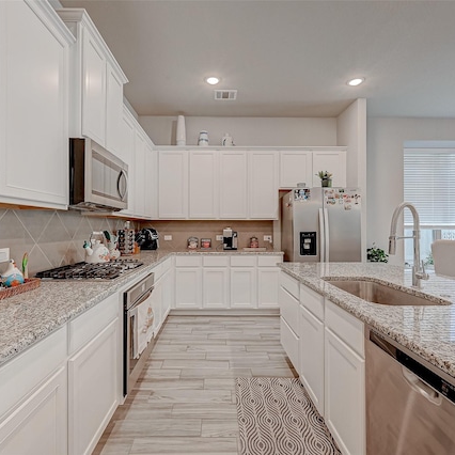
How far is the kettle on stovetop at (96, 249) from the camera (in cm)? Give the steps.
Opposite edges: (96, 231), (96, 263)
True size ~ 25.8 cm
Size in the image = 263 - 231 = 32 px
Focal length ~ 300 px
Distance = focal length * true size / size in the image = 300 * 25.8 / 32 = 241.9 cm
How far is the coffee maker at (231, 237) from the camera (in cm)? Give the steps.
Opposite edges: (229, 227), (229, 250)
True size ~ 33.2 cm
Size in the image = 250 - 227 = 23 px
Distance = focal length * true size / size in the image = 300 * 33.2 / 23 = 433.0 cm
